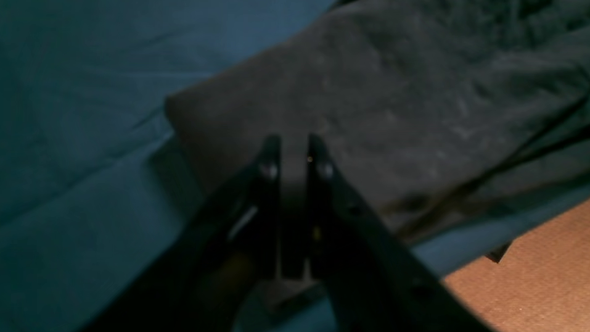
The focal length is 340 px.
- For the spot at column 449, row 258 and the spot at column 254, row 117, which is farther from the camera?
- the spot at column 449, row 258
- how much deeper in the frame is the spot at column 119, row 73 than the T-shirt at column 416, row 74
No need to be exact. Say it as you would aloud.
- fifty millimetres
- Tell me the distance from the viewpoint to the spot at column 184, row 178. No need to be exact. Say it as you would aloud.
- two hundred eighteen millimetres
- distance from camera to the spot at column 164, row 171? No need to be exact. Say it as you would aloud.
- two hundred twenty millimetres
